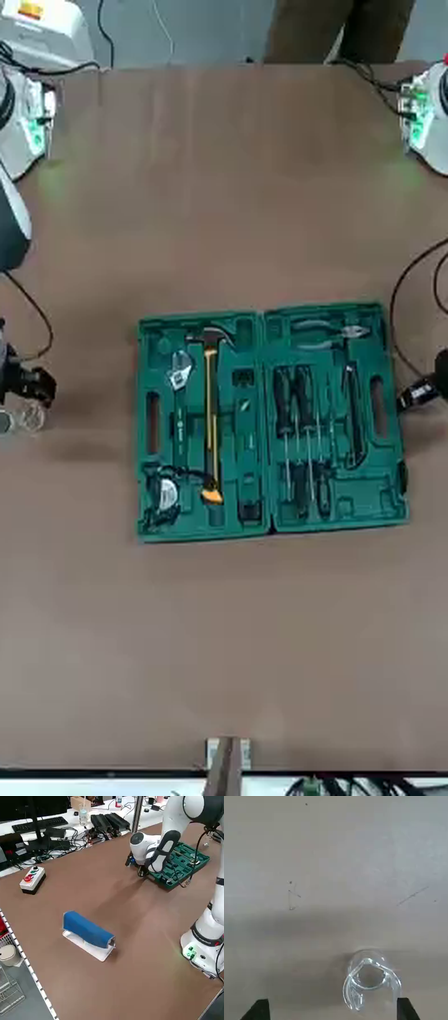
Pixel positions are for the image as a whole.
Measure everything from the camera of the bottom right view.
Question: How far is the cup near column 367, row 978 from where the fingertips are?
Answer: Approximately 10.1 cm.

